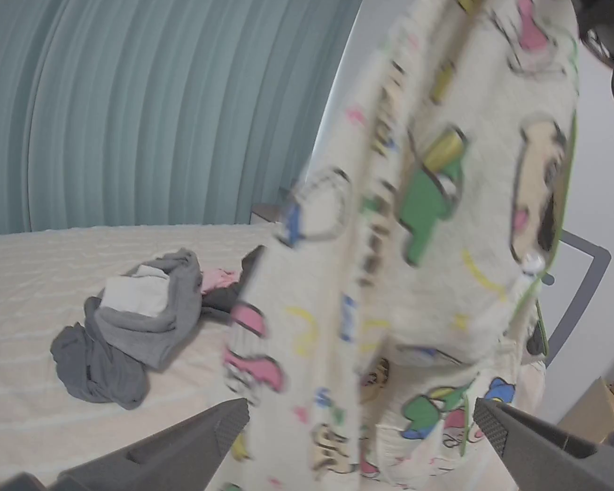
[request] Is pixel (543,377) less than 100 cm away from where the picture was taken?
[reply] Yep
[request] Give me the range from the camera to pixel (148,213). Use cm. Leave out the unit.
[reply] 126.2
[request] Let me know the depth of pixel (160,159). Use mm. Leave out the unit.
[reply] 1208
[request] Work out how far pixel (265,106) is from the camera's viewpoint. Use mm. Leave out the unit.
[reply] 1466
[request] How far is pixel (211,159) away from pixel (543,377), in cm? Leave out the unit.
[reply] 181.3
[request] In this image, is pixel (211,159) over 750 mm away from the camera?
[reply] Yep
